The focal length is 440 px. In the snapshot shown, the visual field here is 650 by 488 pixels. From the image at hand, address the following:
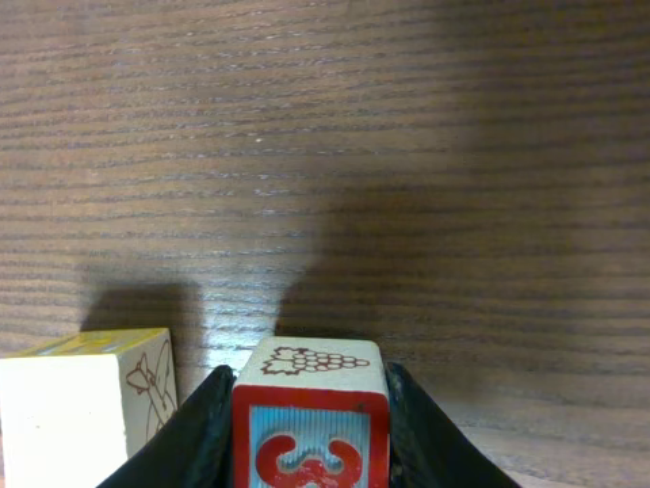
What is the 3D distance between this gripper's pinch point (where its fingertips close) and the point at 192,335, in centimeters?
4.2

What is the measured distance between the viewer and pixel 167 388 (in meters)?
0.12

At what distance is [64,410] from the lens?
9.2 centimetres

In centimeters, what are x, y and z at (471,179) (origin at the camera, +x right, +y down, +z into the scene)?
(3.7, -1.6, 11.2)

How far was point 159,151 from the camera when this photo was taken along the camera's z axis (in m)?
0.12

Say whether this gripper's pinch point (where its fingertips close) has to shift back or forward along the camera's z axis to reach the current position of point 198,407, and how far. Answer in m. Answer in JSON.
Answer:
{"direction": "back", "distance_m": 0.022}

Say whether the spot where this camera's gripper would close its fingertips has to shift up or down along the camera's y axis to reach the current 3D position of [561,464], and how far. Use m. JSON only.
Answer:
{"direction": "down", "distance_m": 0.020}

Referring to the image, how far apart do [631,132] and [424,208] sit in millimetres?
52

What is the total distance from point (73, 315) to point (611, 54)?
0.16m

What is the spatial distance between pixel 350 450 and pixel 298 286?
51mm

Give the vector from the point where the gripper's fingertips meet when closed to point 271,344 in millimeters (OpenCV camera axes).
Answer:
(-7, -11, 5)

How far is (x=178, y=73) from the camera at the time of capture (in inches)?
4.73

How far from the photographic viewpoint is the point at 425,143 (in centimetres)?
11.3

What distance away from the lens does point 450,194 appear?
113mm

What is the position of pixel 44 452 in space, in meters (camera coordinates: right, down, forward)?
(-0.062, 0.046, 0.093)

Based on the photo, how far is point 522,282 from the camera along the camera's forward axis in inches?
4.38

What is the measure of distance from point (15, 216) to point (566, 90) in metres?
0.15

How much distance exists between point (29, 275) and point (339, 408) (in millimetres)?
106

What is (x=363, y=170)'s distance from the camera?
0.12m

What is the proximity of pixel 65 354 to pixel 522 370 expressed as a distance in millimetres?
108

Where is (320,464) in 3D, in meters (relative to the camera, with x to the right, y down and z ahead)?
(-0.001, 0.036, 0.072)

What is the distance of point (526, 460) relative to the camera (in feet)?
0.37
